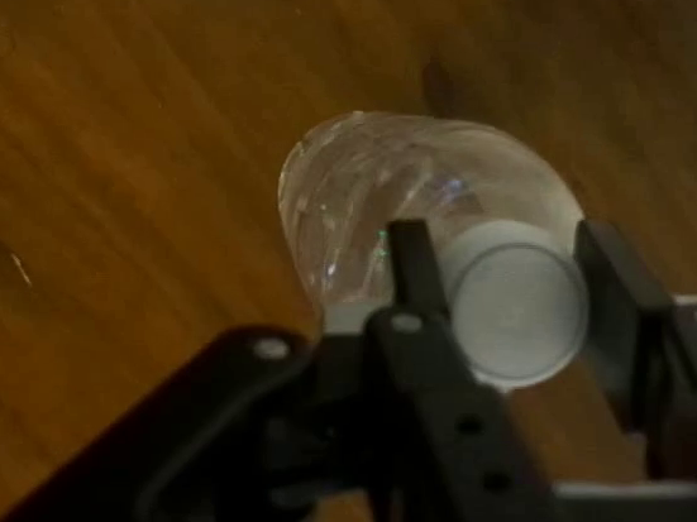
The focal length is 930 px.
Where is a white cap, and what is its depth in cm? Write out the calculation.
Pixel: (515, 286)
Endpoints: (501, 220), (534, 383)
Size in the image = √((534 − 501)² + (383 − 220)²) = 166 px
Real size ≈ 2.9 cm
Depth = focal length × real size / size in the image = 930 × 2.9 / 166 = 16.2 cm
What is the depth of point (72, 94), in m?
0.415
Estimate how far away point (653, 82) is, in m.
0.655
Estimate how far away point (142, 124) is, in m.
0.432
